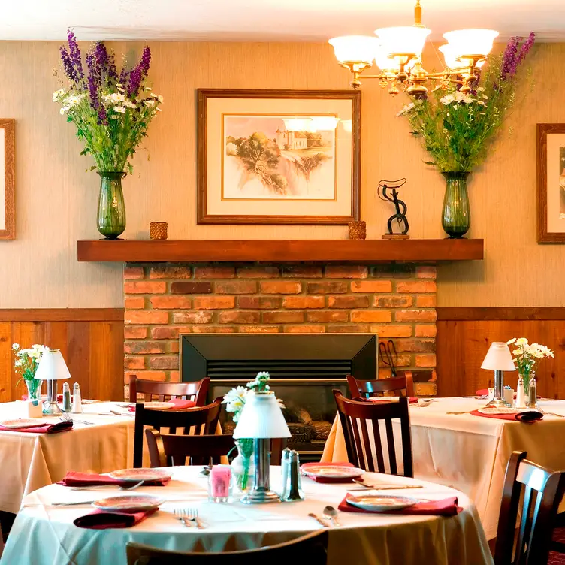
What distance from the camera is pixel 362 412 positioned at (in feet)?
11.5

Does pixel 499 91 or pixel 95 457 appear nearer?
pixel 95 457

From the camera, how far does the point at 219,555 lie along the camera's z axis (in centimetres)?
175

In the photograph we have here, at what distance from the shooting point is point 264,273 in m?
5.67

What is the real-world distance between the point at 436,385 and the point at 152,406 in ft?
7.62

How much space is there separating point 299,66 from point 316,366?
204cm

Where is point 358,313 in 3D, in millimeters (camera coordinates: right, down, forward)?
(507, 209, 5688)

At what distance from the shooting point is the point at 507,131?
19.1 feet

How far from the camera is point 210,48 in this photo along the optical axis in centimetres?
576

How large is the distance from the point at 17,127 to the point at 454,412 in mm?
3500

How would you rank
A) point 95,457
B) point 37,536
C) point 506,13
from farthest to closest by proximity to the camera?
point 506,13 > point 95,457 > point 37,536

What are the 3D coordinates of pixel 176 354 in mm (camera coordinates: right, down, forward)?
(-708, 478, 5645)

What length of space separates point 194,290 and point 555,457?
2640 millimetres

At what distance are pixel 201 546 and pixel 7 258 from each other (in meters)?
4.09

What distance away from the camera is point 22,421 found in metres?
3.85

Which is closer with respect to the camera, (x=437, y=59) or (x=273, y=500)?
(x=273, y=500)

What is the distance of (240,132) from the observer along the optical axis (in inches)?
226

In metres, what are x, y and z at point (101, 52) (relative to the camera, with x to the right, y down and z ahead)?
(-1.18, -1.50, 5.54)

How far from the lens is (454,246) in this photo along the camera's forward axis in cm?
556

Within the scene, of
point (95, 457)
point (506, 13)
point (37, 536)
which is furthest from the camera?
point (506, 13)

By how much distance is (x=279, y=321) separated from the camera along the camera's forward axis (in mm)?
5664

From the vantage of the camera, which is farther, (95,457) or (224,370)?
(224,370)

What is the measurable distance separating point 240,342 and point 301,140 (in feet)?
4.69
